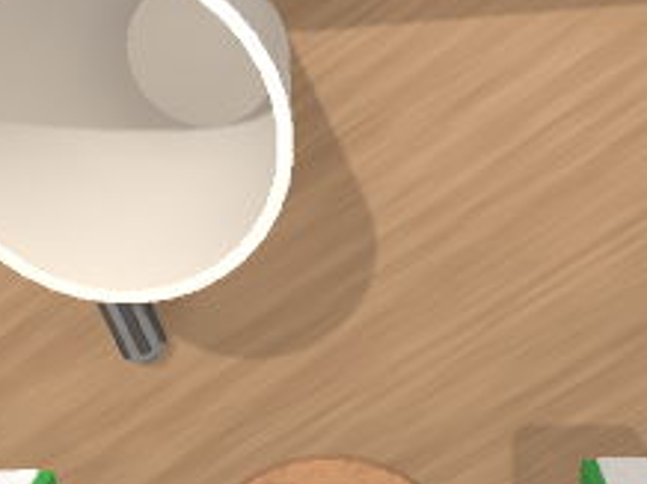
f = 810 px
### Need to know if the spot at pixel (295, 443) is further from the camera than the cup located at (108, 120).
Yes.

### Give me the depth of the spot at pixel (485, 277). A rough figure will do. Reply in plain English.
About 28cm.

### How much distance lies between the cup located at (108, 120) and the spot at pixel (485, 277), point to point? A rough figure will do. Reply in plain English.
Straight line: 13cm.

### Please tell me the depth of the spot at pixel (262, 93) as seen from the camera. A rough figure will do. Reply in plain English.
Estimated at 26cm.

